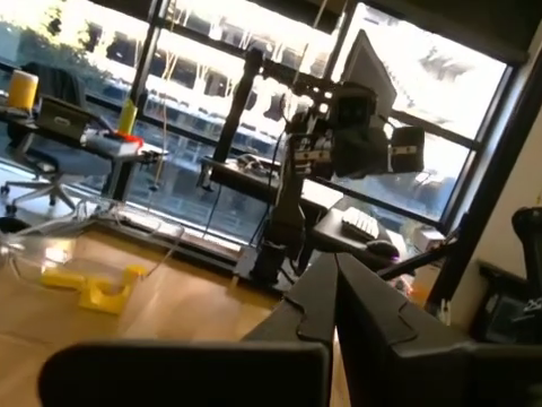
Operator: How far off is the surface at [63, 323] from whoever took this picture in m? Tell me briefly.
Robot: About 0.48 meters from the camera.
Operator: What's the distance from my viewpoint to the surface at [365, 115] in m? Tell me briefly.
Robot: The camera is 0.49 meters from the surface at [365, 115].
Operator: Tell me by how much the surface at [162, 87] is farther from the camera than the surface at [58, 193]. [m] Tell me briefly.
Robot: Approximately 0.50 meters.
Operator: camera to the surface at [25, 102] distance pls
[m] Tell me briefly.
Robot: Somewhere near 2.18 meters.
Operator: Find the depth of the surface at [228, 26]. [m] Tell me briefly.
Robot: Maybe 3.42 meters.
